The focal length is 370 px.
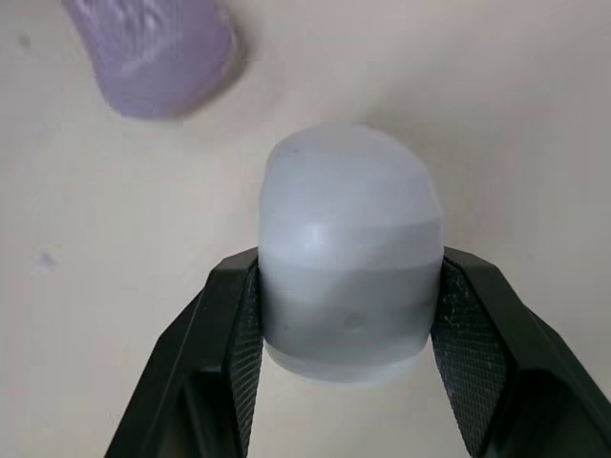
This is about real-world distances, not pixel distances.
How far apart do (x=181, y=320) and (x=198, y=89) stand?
0.314ft

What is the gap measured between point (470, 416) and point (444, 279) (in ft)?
0.090

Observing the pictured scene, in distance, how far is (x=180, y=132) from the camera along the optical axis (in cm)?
14.4

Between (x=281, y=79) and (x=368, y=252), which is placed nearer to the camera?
(x=368, y=252)

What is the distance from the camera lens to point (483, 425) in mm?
64

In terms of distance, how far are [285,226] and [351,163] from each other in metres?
0.019

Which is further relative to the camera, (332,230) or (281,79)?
(281,79)

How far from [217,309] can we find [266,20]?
0.120 m

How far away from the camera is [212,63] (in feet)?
0.427

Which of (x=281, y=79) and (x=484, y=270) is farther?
(x=281, y=79)

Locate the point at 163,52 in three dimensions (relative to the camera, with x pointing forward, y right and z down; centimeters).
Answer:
(12.3, -4.8, -5.9)

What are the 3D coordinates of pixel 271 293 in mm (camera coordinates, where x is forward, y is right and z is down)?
(80, -8, 14)

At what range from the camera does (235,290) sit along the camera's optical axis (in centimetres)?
7.3

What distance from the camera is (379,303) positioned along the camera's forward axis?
0.075 m

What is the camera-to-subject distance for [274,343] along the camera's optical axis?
0.083 m

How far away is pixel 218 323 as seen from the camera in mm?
65

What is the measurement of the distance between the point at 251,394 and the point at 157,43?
4.45 inches

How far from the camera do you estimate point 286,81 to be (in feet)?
0.464

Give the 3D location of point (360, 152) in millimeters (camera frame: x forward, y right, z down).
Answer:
(81, 11, -17)

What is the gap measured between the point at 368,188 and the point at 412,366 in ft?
0.139

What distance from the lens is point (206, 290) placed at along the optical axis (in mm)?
73
